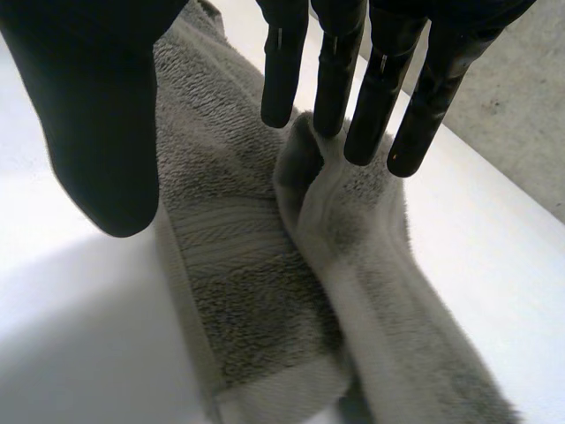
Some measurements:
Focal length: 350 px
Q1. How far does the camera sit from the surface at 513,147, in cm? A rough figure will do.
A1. 59

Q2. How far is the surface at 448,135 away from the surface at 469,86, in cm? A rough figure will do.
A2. 9

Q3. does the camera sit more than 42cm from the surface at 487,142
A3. Yes

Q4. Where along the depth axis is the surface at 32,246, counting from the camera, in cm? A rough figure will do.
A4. 23

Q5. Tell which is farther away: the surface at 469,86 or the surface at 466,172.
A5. surface at 469,86

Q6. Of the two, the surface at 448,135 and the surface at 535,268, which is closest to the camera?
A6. surface at 535,268

